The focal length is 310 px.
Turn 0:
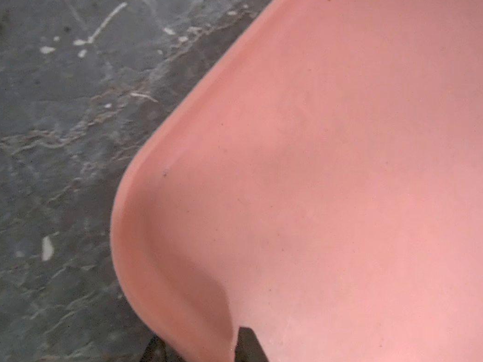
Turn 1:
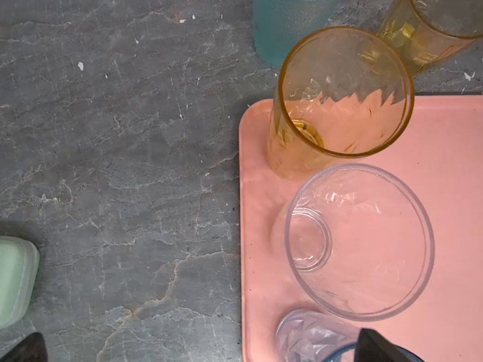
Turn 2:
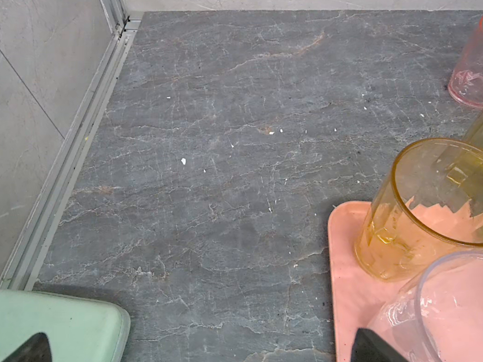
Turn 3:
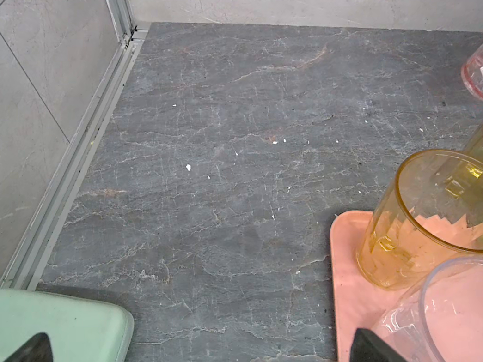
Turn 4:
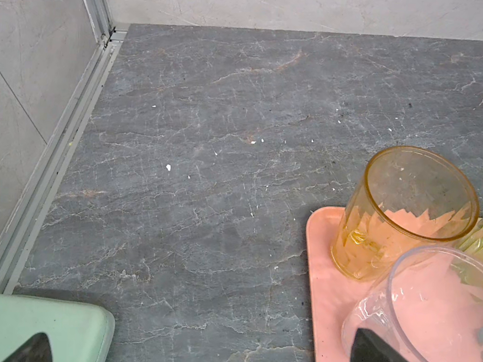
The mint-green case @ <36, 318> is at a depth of 0.28 meters.
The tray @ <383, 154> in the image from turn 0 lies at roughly 0.12 meters from the camera.
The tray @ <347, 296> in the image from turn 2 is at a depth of 0.34 meters.
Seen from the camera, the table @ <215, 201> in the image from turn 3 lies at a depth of 0.41 meters.
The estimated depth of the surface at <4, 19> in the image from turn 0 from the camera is 0.09 meters.
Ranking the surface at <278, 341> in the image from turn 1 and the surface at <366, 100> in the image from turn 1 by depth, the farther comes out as the surface at <278, 341> in the image from turn 1.
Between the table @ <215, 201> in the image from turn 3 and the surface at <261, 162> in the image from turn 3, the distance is 0.09 meters.
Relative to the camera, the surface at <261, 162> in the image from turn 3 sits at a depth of 0.44 meters.
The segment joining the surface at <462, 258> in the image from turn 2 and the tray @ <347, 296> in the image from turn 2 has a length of 0.14 meters.
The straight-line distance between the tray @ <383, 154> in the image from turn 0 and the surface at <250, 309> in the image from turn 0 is 0.07 meters.
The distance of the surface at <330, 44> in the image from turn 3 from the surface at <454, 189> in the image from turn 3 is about 0.37 meters.
